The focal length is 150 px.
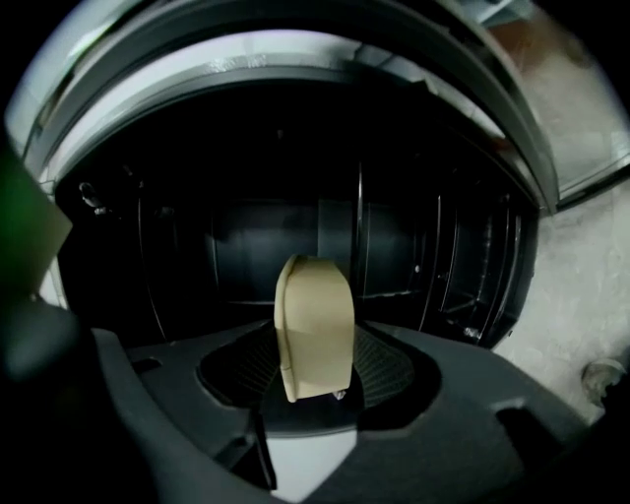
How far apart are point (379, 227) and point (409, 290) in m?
0.233

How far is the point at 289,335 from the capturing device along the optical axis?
0.085 m

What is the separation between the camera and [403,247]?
40.4 cm

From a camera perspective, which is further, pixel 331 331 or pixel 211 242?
pixel 211 242

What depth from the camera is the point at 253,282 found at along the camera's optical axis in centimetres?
37.4

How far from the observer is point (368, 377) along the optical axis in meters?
0.070

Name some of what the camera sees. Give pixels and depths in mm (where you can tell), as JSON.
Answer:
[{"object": "mini fridge", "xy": [246, 236], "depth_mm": 357}, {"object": "beige container", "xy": [316, 324]}]

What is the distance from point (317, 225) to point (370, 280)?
21.6 cm

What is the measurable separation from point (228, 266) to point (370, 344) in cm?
39.1

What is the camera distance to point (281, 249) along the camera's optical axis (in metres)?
0.370

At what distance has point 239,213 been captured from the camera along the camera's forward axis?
0.345m

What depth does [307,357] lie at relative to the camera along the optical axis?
0.284 ft

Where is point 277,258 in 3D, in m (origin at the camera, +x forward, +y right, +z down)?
(0.372, -0.098, 0.020)

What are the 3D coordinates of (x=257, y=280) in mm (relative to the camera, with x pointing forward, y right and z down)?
(374, -153, 78)

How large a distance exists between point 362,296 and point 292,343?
1.209 feet

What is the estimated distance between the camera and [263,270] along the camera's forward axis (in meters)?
0.372

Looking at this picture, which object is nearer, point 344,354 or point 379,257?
point 344,354
